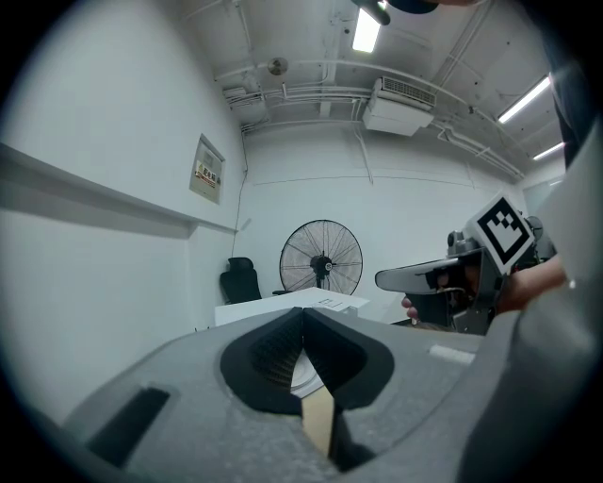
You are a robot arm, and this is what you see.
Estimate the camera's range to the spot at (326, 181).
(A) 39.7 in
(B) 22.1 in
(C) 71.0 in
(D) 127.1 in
(C) 71.0 in
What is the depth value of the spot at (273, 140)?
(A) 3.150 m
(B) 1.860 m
(B) 1.860 m
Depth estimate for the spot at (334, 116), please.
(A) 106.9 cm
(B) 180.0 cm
(B) 180.0 cm
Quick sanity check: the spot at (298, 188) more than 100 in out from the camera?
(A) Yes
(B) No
(B) No
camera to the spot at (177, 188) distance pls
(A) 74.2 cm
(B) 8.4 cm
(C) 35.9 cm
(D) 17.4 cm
(A) 74.2 cm
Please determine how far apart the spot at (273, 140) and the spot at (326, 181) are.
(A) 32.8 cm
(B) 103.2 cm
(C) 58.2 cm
(B) 103.2 cm
